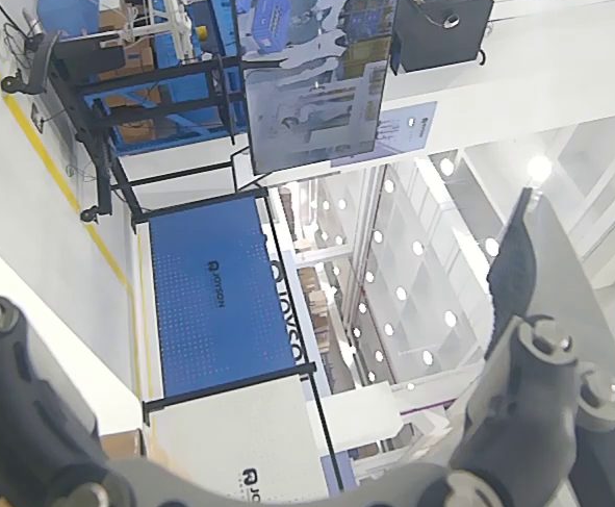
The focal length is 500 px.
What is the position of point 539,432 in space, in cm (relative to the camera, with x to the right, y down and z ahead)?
(3.4, 2.6, 7.8)

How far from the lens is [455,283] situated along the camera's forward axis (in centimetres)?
621.0

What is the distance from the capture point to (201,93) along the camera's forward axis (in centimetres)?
275.6

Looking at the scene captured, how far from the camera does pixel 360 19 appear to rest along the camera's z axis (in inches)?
96.01

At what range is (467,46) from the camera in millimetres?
3525

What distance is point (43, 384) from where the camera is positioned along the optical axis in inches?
3.10

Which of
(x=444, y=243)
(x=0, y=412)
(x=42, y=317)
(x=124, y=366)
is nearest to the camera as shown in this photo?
(x=0, y=412)

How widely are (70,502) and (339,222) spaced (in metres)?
6.39

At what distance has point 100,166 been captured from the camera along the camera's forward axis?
9.176ft

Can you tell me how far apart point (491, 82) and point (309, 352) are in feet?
7.80

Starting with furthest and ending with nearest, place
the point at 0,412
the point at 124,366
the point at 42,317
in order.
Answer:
the point at 124,366 > the point at 42,317 > the point at 0,412

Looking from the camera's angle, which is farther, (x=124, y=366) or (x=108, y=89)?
(x=124, y=366)

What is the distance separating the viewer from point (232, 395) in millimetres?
3345

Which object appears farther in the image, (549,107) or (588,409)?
(549,107)

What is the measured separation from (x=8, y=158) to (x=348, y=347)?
17.184 ft

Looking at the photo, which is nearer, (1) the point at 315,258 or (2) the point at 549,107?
(2) the point at 549,107

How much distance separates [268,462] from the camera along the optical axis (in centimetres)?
313.6

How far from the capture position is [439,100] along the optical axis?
11.992ft

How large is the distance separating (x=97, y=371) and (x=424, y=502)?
76.8cm

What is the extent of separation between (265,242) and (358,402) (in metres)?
2.99

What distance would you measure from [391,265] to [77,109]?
16.418ft

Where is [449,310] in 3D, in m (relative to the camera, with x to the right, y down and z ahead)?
(1.752, 0.696, 6.449)

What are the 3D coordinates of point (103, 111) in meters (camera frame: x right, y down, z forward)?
(-1.203, -0.823, 2.790)
